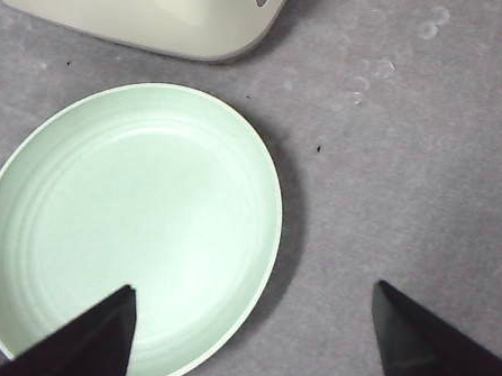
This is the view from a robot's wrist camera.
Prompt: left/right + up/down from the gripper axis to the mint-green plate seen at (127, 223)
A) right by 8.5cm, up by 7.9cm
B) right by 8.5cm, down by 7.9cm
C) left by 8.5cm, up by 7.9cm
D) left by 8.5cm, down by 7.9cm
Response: D

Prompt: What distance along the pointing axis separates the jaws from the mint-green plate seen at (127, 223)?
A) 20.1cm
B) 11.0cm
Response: A

